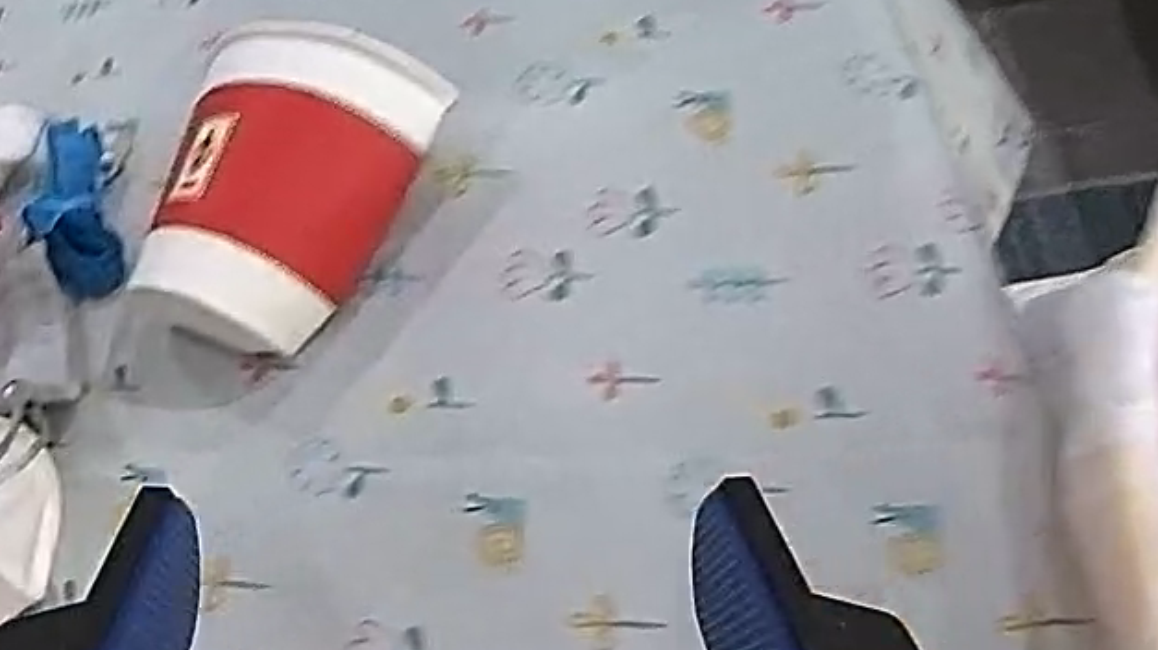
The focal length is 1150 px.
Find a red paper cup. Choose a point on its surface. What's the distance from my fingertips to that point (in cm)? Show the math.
Where the fingertips would meet: pixel (455, 548), depth: about 12.9 cm
Red paper cup: pixel (309, 128), depth: about 30.7 cm
Ahead = object depth - fingertip depth = 30.7 - 12.9 = 17.8 cm
Right of the fingertips: about -3.8 cm
Down from the fingertips: about -6.4 cm
Total distance = sqrt(ahead^2 + right^2 + down^2) = sqrt(17.8^2 + (-3.8)^2 + (-6.4)^2) = 19.3 cm
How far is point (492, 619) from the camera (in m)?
0.256
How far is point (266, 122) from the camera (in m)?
0.309
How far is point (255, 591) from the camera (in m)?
0.274
